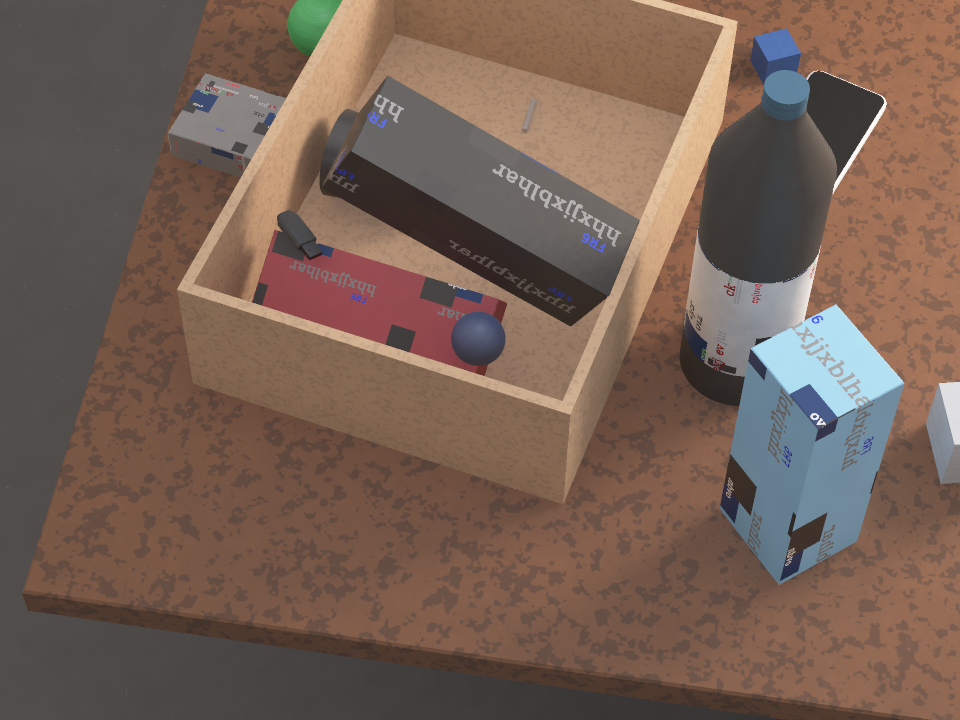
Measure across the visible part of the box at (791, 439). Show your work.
Actual size ≈ 10.2 cm
Edges: (736, 423), (879, 466)
Size in pixels = √((879 − 736)² + (466 − 423)²) = 149 px
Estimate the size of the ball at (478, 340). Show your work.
Actual size ≈ 3.9 cm
Edges: (478, 311), (478, 365)
Size in pixels = 365 − 311 = 54 px
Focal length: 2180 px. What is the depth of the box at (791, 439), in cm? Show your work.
Distance from the camera = focal length × actual size / size in pixels = 2180 × 10.2 / 149 = 149.2 cm
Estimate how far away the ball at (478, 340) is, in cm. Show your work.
Distance from the camera = focal length × actual size / size in pixels = 2180 × 3.9 / 54 = 157.4 cm
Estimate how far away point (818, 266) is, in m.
1.74
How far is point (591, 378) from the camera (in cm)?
155.7
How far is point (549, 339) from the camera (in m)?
1.69
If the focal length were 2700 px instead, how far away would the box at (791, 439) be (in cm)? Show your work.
Distance from the camera = focal length × actual size / size in pixels = 2700 × 10.2 / 149 = 184.8 cm
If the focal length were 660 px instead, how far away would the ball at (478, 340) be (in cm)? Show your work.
Distance from the camera = focal length × actual size / size in pixels = 660 × 3.9 / 54 = 47.7 cm
